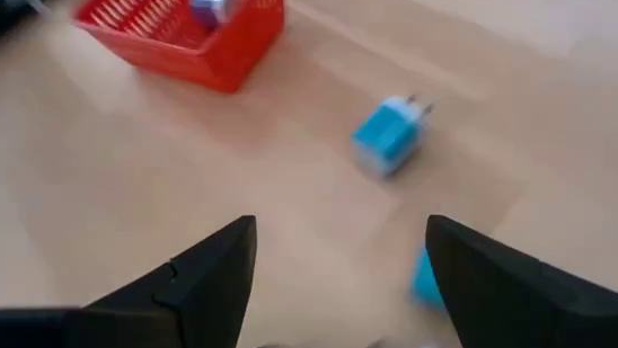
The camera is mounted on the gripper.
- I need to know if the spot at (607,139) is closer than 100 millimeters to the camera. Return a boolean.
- False
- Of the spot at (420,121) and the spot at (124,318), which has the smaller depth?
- The spot at (124,318)
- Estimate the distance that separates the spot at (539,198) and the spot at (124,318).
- 211 millimeters
